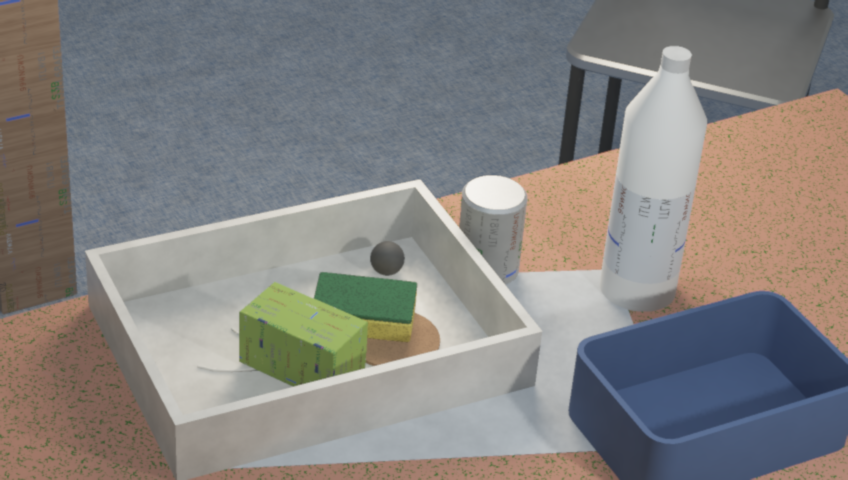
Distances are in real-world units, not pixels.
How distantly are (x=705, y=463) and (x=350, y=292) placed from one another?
0.439 meters

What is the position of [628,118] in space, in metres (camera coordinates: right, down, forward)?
(0.219, -0.130, 1.881)

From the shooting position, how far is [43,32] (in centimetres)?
293.6

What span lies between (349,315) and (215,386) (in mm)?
159

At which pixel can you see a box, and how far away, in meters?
(299, 337), 1.797 meters

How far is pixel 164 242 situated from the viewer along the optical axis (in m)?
1.920

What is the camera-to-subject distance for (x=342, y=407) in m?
1.765

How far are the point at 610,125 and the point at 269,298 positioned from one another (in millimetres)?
1972

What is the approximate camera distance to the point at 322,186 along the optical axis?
11.884 feet

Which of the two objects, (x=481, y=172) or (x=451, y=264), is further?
(x=481, y=172)

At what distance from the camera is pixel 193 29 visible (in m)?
4.117

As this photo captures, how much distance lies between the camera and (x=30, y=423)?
177.9 centimetres

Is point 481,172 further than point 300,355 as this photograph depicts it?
Yes

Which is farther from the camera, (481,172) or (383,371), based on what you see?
(481,172)

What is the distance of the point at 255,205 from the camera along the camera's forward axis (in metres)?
3.552

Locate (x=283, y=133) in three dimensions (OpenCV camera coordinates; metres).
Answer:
(-0.302, -0.229, 3.776)

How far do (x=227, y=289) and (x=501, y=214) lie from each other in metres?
0.319

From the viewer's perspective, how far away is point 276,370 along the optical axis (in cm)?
184.0

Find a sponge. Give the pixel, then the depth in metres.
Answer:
[372,302], 1.911 metres
